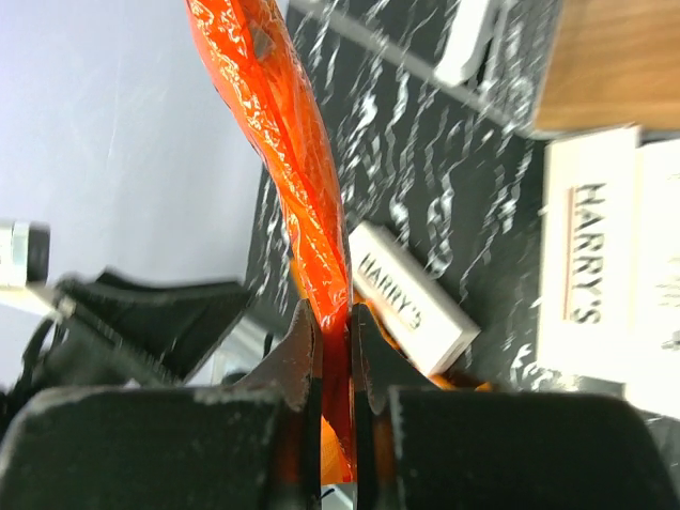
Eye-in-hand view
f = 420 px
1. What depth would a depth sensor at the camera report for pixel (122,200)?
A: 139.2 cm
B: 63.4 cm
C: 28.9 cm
B
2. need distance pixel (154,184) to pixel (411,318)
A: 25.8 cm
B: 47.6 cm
B
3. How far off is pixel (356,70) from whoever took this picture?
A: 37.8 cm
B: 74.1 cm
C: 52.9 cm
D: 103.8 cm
C
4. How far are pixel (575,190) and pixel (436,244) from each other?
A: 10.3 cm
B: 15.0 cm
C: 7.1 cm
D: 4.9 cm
B
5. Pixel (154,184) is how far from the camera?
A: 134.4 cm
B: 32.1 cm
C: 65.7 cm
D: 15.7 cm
C
